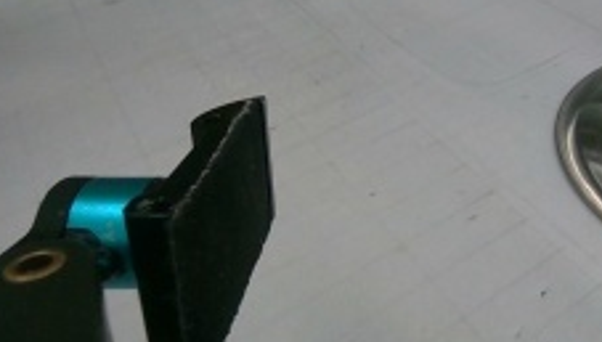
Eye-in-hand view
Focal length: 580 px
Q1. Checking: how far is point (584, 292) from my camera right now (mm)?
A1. Roughly 199 millimeters.

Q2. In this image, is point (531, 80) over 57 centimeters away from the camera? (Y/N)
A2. N.

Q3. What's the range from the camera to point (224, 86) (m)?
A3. Roughly 0.327 meters.

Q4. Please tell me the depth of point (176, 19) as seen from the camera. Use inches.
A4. Roughly 15.4 inches.

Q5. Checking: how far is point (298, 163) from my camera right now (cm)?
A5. Roughly 27.4 centimeters.

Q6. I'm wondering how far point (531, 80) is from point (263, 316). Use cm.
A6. Roughly 17.9 centimeters.

